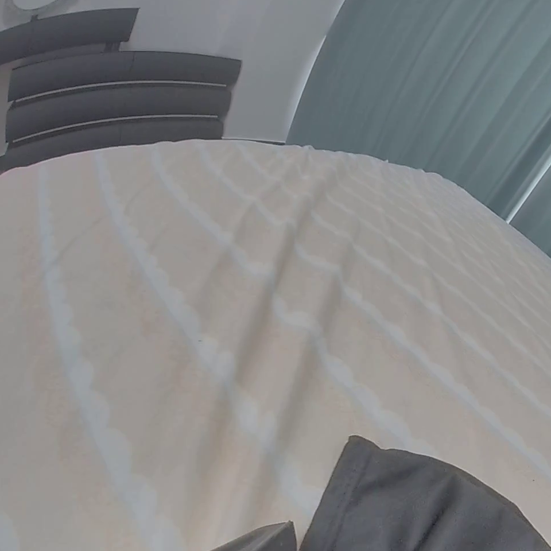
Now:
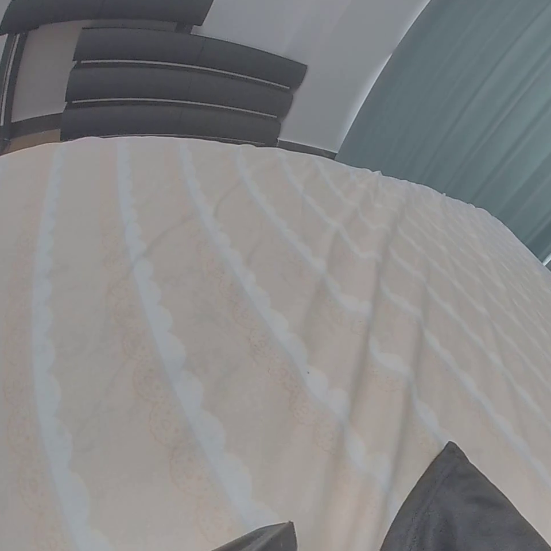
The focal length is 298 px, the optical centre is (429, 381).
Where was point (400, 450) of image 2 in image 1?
[299, 408]
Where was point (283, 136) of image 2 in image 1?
[227, 134]
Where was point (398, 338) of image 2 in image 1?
[308, 295]
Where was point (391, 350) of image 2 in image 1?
[298, 308]
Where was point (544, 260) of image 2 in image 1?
[507, 217]
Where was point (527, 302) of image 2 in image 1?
[481, 253]
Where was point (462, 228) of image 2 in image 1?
[406, 189]
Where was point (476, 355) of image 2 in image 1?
[408, 305]
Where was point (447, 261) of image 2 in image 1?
[382, 219]
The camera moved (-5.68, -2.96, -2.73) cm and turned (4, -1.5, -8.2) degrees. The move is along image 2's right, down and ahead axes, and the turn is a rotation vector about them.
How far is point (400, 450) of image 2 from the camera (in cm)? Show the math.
In image 1: (299, 408)
Lens distortion: too large to triangulate
Depth by eye ≈ 19.9 cm
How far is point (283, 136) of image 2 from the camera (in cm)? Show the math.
In image 1: (227, 134)
Lens distortion: too large to triangulate
Depth by eye ≈ 140.8 cm
